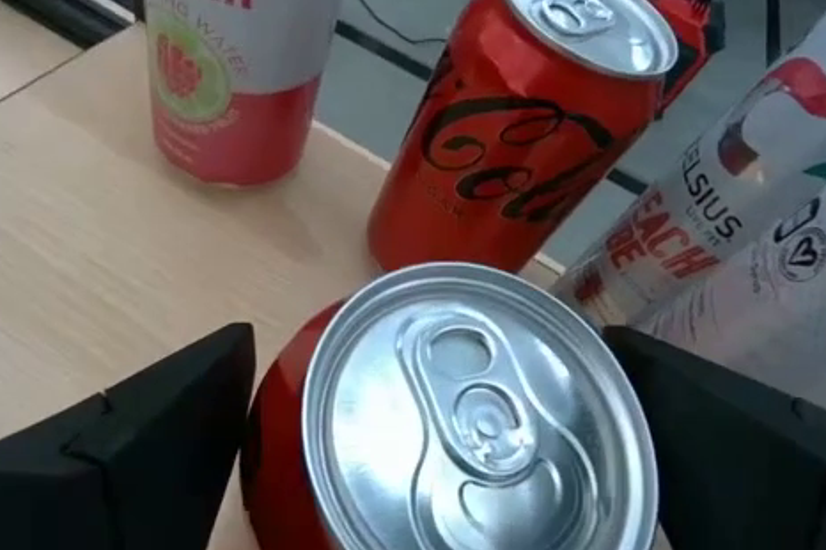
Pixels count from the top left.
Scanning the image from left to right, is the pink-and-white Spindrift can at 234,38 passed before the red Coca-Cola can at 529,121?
Yes
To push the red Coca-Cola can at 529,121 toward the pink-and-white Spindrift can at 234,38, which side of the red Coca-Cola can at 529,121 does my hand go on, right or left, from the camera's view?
Right
